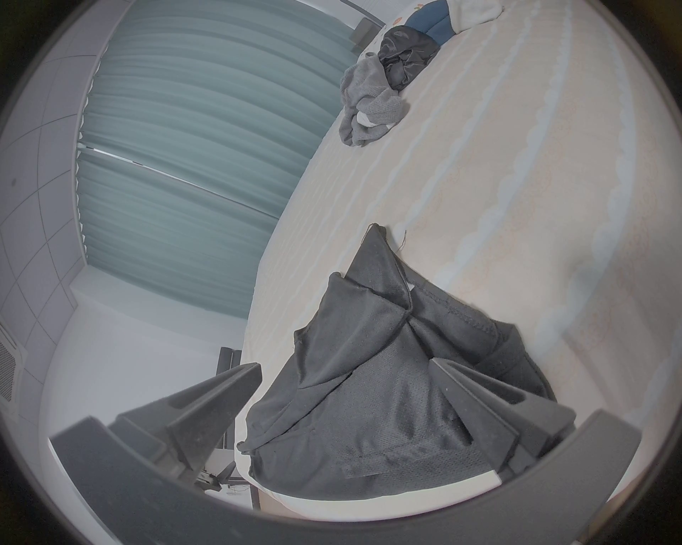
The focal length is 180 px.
**Question:** What's the camera's distance to the spot at 400,342? Answer in a sentence.
**Answer:** It's 14.0 centimetres away.

**Question:** What's the camera's distance to the spot at 358,438? Answer in a sentence.
**Answer:** It's 12.9 centimetres away.

**Question:** What's the camera's distance to the spot at 228,274? Answer in a sentence.
**Answer:** It's 193.8 centimetres away.

**Question:** What's the camera's distance to the spot at 398,115? Answer in a sentence.
**Answer:** It's 25.2 centimetres away.

